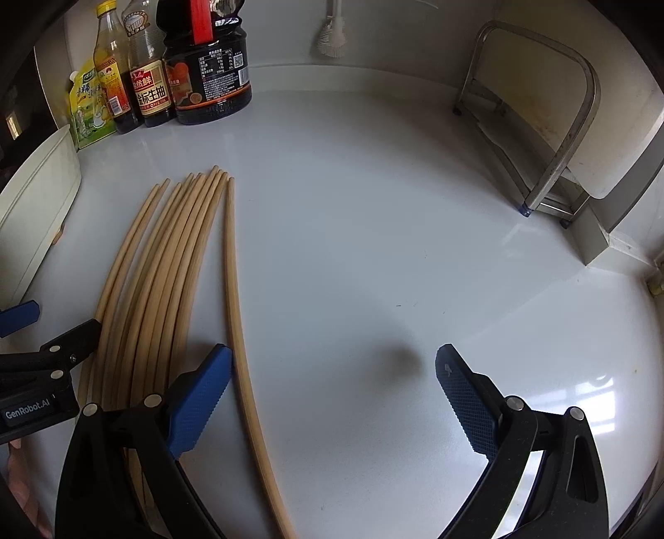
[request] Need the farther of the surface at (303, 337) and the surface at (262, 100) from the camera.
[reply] surface at (262, 100)
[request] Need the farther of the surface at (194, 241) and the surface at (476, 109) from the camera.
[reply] surface at (476, 109)
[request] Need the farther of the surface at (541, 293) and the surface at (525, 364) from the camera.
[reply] surface at (541, 293)
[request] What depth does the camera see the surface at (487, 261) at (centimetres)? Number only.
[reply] 15.1
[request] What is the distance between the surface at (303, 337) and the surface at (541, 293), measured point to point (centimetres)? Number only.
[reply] 17.1
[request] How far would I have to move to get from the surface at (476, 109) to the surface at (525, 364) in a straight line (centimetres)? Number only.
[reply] 33.0
